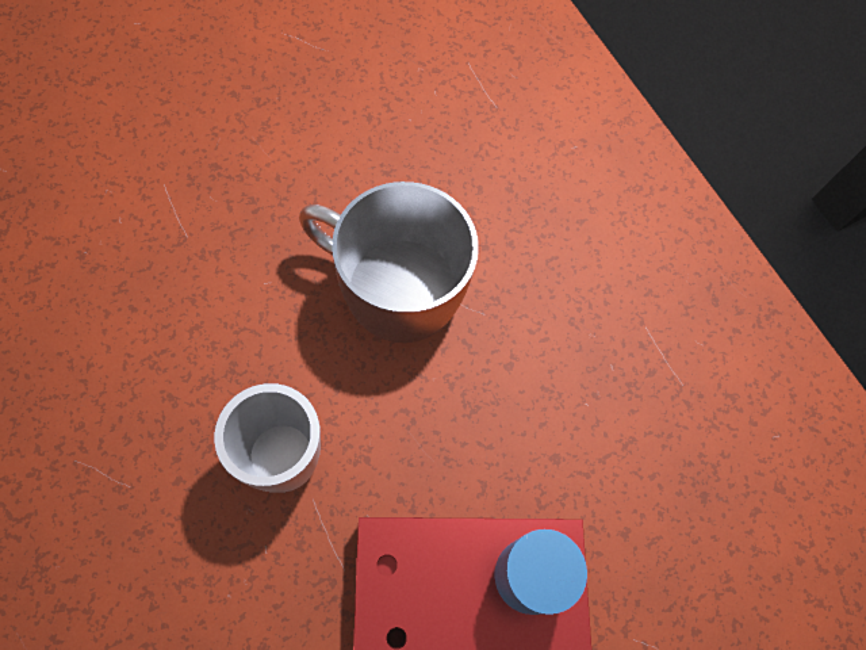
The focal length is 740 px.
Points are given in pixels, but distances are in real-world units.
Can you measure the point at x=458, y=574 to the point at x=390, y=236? 229 millimeters.
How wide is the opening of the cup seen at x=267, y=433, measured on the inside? 48 millimeters.
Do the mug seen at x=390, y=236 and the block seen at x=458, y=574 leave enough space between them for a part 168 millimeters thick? No.
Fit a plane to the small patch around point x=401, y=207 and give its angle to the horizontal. 87°.
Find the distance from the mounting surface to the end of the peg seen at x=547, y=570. 48 millimeters.
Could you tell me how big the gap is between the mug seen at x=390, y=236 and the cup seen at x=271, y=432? 65 millimeters.
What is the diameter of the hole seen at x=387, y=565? 12 millimeters.
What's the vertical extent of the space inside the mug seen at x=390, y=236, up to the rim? 65 millimeters.
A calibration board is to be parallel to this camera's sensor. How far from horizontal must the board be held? 22°.
